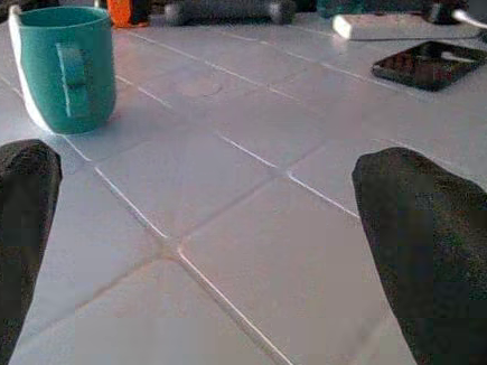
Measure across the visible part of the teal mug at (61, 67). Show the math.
Actual size ≈ 7.0 cm
Endpoints: (18, 71), (112, 64)
Size in pixels = √((112 − 18)² + (71 − 64)²) = 94 px
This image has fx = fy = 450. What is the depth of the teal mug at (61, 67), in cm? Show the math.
Depth = focal length × actual size ÷ size in pixels = 450 × 7.0 ÷ 94 = 33.5 cm
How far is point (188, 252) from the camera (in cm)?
24.6
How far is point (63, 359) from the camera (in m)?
0.190
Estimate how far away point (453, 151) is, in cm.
33.4
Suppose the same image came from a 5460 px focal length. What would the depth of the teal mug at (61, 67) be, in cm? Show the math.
Depth = focal length × actual size ÷ size in pixels = 5460 × 7.0 ÷ 94 = 406.6 cm
